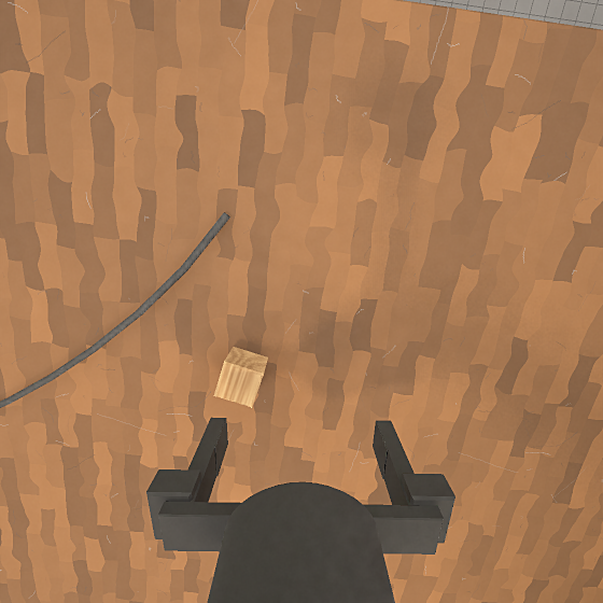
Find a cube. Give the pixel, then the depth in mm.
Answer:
[241, 376], 184 mm

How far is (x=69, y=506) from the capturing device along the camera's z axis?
24.6 centimetres

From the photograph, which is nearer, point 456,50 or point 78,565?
point 456,50

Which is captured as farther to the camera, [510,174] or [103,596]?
[103,596]

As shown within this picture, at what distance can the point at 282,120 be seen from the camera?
0.172 m

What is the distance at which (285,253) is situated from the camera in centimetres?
19.1

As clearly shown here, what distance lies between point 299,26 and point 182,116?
84mm

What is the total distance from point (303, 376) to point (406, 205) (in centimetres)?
14.0

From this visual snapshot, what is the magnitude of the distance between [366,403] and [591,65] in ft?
0.825

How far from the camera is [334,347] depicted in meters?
0.208

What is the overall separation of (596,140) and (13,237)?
37.7 centimetres

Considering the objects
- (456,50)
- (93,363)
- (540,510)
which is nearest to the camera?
(456,50)

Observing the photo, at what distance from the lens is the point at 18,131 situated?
0.571 ft

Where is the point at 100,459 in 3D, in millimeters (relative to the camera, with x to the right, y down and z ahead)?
(-165, 130, 233)

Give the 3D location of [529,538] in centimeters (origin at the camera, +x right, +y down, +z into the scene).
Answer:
(20.3, 21.1, 25.2)

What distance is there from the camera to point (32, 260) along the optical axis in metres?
0.193

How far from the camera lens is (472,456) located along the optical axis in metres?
0.231

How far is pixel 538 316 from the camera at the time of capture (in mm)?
201
